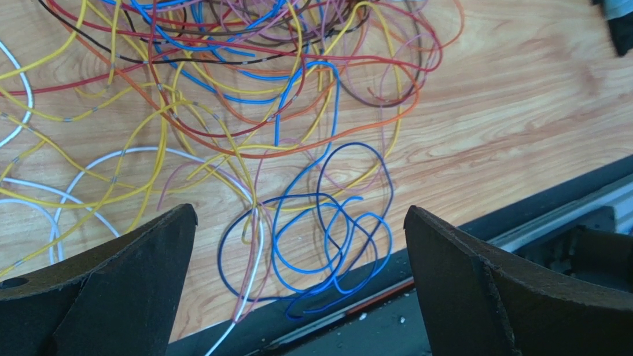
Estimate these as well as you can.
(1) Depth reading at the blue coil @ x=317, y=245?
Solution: Roughly 28.1 cm from the viewpoint.
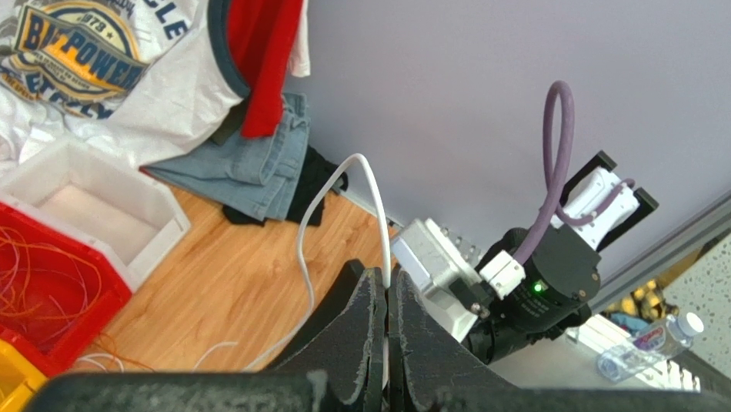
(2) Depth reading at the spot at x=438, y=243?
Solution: Roughly 26.9 cm from the viewpoint.
